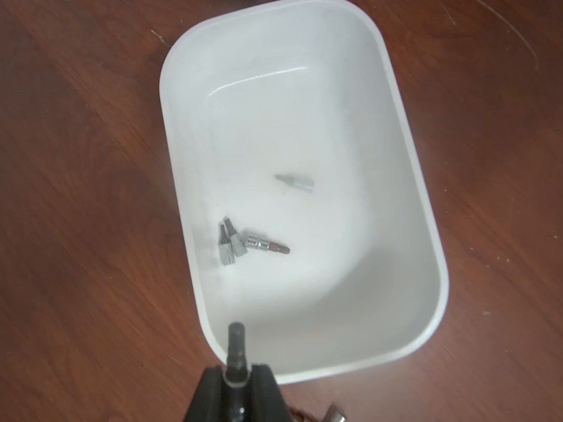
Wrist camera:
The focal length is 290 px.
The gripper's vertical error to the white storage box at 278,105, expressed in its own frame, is 49mm up.
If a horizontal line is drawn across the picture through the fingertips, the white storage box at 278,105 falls above it.
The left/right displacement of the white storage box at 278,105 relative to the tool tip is 36mm right.
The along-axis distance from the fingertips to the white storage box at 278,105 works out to 223mm.
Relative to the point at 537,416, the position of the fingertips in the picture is higher.
